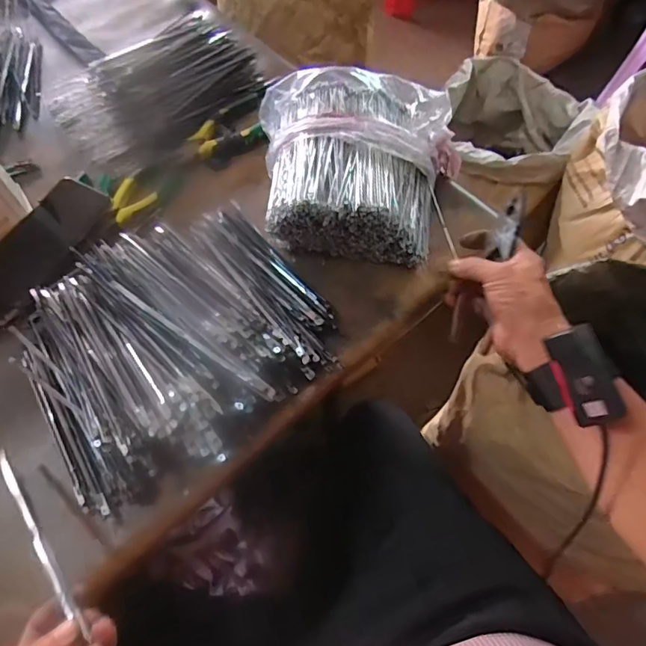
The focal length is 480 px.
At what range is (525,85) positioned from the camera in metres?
0.996

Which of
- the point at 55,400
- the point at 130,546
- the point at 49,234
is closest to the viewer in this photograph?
the point at 130,546

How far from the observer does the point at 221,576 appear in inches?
33.80

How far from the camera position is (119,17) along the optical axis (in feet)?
2.550

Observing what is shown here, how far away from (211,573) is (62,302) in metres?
0.583

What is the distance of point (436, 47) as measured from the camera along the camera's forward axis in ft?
6.041

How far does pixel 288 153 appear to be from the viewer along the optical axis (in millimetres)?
514

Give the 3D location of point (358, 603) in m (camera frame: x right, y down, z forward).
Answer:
(0.039, 0.305, 0.527)

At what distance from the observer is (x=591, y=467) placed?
370 mm

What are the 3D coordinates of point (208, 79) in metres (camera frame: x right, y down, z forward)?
(-0.155, -0.331, 0.658)

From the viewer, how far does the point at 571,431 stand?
38.5 centimetres

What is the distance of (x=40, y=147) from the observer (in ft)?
2.052

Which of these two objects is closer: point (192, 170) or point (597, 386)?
point (597, 386)

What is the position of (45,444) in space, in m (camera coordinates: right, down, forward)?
(-0.255, 0.112, 0.447)

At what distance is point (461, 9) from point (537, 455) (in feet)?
5.833

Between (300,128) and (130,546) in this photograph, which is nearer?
(130,546)

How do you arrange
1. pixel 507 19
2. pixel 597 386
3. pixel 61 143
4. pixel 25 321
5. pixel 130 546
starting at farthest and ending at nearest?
pixel 507 19 → pixel 61 143 → pixel 25 321 → pixel 130 546 → pixel 597 386

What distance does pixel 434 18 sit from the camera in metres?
1.805

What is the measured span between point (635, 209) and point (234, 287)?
547 millimetres

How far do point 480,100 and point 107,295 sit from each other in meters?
0.915

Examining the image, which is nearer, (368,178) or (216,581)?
(368,178)

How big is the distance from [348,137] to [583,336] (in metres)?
0.296

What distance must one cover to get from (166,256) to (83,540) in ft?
0.906
